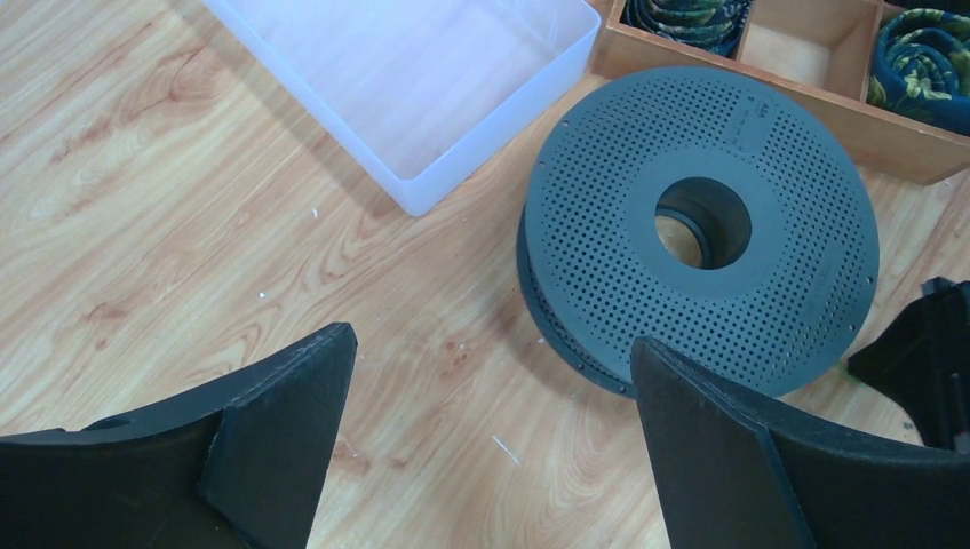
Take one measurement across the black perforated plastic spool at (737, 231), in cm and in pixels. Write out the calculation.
Real size ≈ 20.0 cm
Edge pixels: (523, 227), (876, 234)
Size in the image = √((876 - 523)² + (234 - 227)²) = 353 px
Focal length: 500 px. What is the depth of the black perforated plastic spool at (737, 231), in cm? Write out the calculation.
Depth = focal length × real size / size in the image = 500 × 20.0 / 353 = 28.3 cm
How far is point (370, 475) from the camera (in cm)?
29.8
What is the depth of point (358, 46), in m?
0.366
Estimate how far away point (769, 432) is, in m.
0.076
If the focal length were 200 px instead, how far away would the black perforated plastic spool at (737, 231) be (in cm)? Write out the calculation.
Depth = focal length × real size / size in the image = 200 × 20.0 / 353 = 11.3 cm
